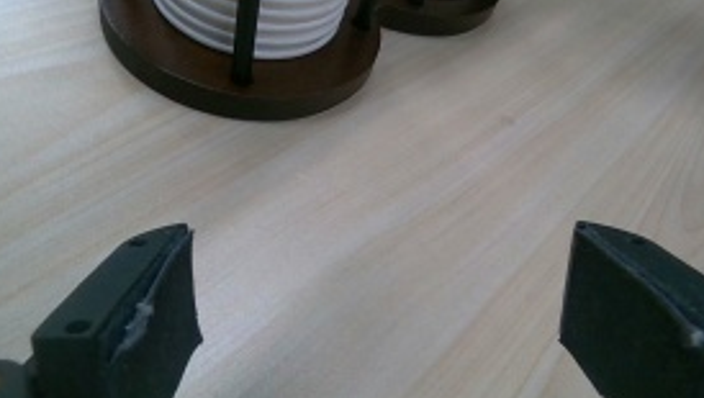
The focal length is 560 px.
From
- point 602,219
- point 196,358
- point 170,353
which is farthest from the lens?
point 602,219

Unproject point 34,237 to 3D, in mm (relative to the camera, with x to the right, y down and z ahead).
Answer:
(-85, 10, 144)

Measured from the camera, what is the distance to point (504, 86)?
0.830 feet

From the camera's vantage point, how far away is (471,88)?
24.4cm

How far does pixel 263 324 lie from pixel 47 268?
0.058m

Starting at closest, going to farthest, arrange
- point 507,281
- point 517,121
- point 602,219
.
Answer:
point 507,281, point 602,219, point 517,121

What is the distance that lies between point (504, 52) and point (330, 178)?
13.1 cm

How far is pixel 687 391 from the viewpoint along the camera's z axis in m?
0.068

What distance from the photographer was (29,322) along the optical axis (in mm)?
130

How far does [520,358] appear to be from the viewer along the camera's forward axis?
0.545ft

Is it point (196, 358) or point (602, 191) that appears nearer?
point (196, 358)

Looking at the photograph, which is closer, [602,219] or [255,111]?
[255,111]

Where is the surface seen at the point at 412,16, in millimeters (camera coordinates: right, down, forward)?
(26, -80, 250)

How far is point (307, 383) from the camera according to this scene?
0.142 m

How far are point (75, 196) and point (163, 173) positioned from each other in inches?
1.02

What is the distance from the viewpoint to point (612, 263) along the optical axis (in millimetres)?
80

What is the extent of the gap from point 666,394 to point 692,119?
258 mm

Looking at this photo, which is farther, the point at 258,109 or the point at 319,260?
the point at 258,109

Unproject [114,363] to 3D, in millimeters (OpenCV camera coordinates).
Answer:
(-28, 19, 63)

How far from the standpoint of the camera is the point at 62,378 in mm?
61

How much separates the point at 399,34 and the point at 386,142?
71 mm

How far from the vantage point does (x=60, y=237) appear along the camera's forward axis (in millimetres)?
146

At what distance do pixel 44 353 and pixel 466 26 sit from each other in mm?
244
